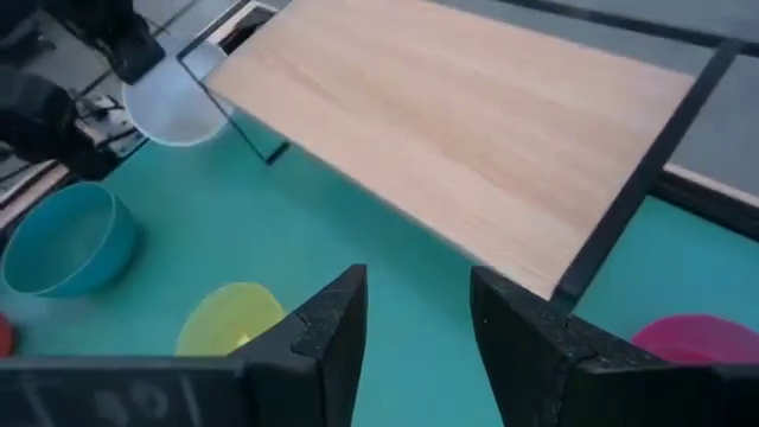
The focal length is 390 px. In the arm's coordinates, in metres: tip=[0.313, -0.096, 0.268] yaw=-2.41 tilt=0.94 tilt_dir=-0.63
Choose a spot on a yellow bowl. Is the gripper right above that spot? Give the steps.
Yellow bowl: at (238, 312)
Where the gripper would land: (482, 397)
Error right in the picture ~ -0.242 m
Error up in the picture ~ 0.085 m
Picture right, in the arm's axes = (cos(yaw), sin(yaw)) = (cos(-2.41), sin(-2.41)) = (-0.744, -0.668)
Picture up, in the arm's axes = (-sin(yaw), cos(yaw)) = (0.668, -0.744)
Move = error right * picture right + error up * picture up = -0.242 * (-0.744, -0.668) + 0.085 * (0.668, -0.744) = (0.237, 0.098) m
Goal = tip + move = (0.313, -0.096) + (0.237, 0.098) = (0.550, 0.002) m
Distance to move = sqrt(0.237**2 + 0.098**2) = 0.256 m
Lined up (within 0.02 m)? 0.256 >= 0.02, so no
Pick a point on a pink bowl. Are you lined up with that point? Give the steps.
Pink bowl: at (689, 338)
Where the gripper would land: (482, 397)
Error right in the picture ~ 0.169 m
Error up in the picture ~ 0.037 m
Picture right, in the arm's axes = (cos(yaw), sin(yaw)) = (cos(-2.41), sin(-2.41)) = (-0.744, -0.668)
Picture up, in the arm's axes = (-sin(yaw), cos(yaw)) = (0.668, -0.744)
Move = error right * picture right + error up * picture up = 0.169 * (-0.744, -0.668) + 0.037 * (0.668, -0.744) = (-0.101, -0.140) m
Goal = tip + move = (0.313, -0.096) + (-0.101, -0.140) = (0.212, -0.236) m
Distance to move = sqrt((-0.101)**2 + (-0.140)**2) = 0.173 m
Lined up (within 0.02 m)? 0.173 >= 0.02, so no
